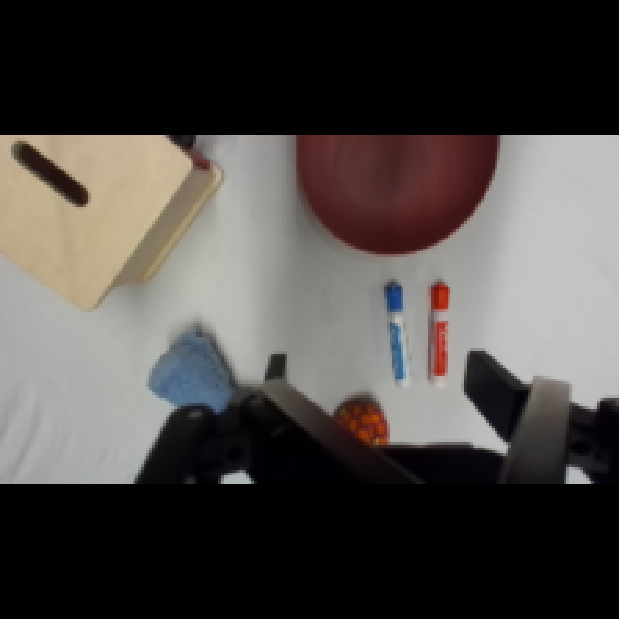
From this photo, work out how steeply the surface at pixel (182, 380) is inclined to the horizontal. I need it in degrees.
23
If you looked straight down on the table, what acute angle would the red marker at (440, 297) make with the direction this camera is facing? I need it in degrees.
3
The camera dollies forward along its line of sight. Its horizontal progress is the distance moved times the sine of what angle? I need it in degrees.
14
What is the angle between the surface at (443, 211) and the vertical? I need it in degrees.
28
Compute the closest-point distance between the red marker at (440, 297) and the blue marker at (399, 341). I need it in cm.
2.4
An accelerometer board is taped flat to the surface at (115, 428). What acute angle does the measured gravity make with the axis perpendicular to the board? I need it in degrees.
0
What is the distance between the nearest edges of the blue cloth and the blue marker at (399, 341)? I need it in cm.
18.2
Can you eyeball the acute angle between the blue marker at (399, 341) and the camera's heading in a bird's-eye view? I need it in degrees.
9
